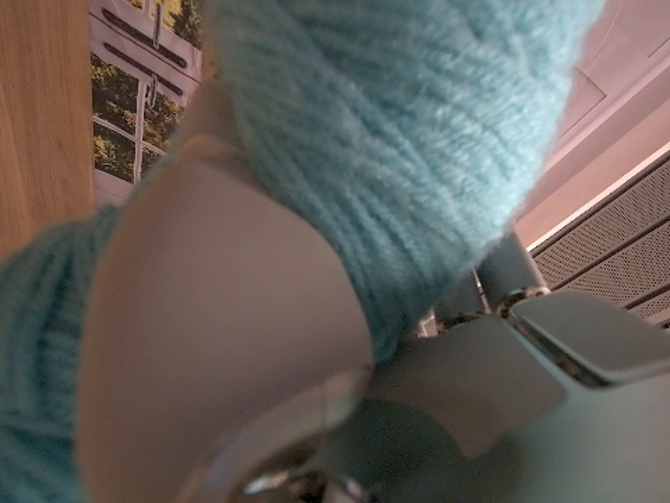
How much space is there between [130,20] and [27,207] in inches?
12.62

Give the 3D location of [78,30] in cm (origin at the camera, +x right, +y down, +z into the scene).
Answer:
(-37.9, -30.2, 49.0)

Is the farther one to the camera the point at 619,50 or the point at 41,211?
the point at 41,211

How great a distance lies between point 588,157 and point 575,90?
4.93 inches

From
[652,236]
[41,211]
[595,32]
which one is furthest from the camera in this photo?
[652,236]

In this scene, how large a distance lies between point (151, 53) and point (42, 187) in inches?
10.88

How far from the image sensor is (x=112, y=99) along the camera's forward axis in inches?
22.79

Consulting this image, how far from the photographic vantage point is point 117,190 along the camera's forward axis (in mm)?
720

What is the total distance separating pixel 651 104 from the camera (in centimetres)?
46.2

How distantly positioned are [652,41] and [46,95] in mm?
862

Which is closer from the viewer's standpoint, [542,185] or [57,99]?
[57,99]

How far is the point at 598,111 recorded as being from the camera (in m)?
0.48

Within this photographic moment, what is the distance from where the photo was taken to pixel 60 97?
0.51 metres

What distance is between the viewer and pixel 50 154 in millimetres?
539

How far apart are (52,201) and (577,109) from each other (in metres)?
0.91

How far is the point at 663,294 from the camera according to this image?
0.90 meters

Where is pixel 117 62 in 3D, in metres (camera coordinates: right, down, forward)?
(-0.352, -0.283, 0.533)

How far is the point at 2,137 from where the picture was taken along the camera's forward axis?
43.6 cm

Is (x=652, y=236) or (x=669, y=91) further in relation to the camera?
(x=652, y=236)

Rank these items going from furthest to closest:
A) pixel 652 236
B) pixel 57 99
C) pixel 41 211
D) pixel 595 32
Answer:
pixel 652 236, pixel 41 211, pixel 57 99, pixel 595 32

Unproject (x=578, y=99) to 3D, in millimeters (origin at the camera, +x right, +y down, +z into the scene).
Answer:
(381, -217, 470)

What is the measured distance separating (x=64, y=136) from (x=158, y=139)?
0.14 m

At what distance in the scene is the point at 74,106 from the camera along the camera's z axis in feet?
1.80
